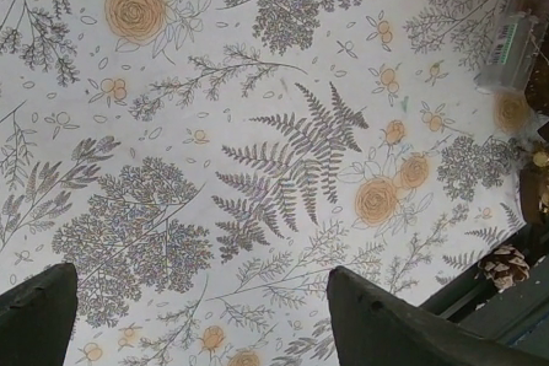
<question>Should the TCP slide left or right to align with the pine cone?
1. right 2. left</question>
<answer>1</answer>
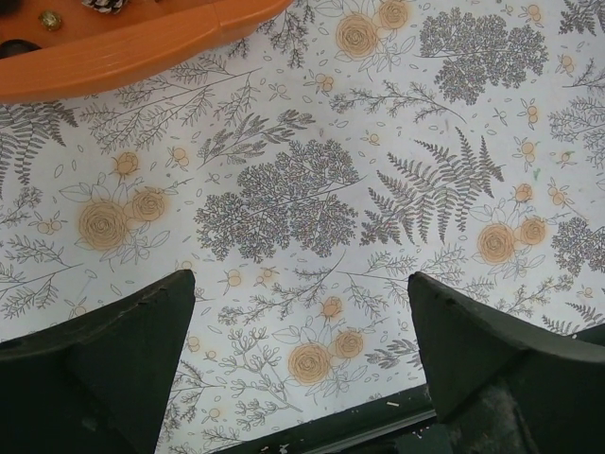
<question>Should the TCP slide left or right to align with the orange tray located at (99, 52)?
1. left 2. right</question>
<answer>1</answer>
